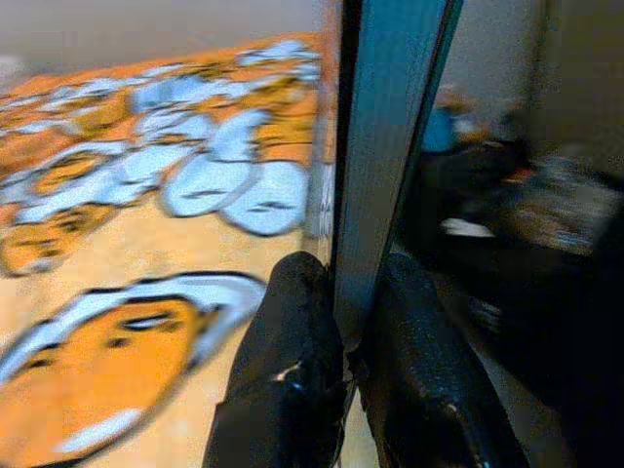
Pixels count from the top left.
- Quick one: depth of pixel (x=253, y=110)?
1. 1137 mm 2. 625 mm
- 2. 625 mm
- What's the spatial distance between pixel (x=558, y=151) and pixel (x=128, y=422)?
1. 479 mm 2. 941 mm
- 2. 941 mm
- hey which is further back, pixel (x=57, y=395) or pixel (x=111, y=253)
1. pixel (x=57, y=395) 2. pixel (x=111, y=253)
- 2. pixel (x=111, y=253)
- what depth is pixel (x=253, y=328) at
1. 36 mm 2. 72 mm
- 2. 72 mm
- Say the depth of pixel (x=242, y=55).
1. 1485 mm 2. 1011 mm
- 2. 1011 mm
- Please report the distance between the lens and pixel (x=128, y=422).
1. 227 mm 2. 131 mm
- 1. 227 mm
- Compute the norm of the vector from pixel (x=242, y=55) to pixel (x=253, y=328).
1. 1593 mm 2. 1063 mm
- 2. 1063 mm
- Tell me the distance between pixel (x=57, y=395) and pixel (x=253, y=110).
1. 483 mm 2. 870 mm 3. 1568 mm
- 1. 483 mm
